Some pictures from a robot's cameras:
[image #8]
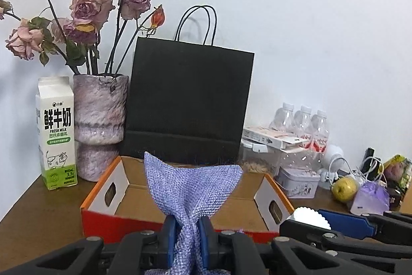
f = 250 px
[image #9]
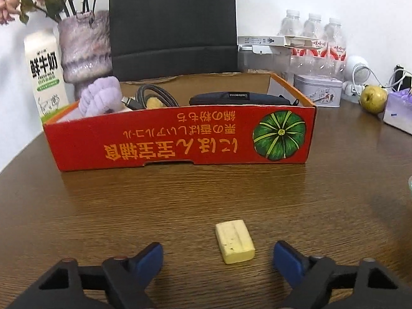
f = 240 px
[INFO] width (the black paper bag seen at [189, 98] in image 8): 25.3cm
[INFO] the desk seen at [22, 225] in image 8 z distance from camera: 35.0cm
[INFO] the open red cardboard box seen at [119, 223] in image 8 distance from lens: 31.3cm
